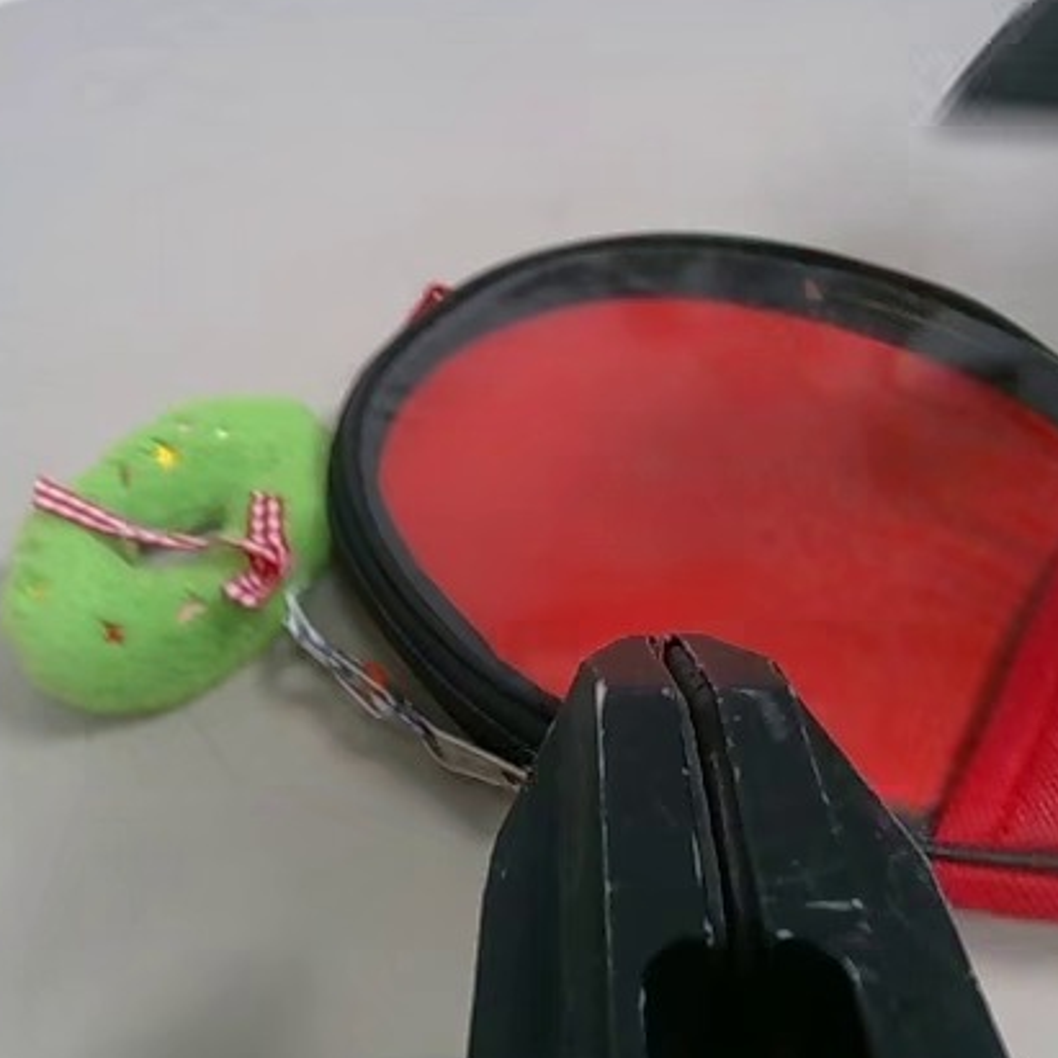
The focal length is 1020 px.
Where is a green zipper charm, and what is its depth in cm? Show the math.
Position in the image: (155, 583)
Edges: (14, 649), (325, 473)
Apparent size = √((325 − 14)² + (649 − 473)²) = 357 px
Actual size ≈ 6.5 cm
Depth = focal length × actual size ÷ apparent size = 1020 × 6.5 ÷ 357 = 18.6 cm
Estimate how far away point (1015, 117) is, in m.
0.180
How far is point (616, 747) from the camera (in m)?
0.071
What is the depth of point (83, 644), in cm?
17.5
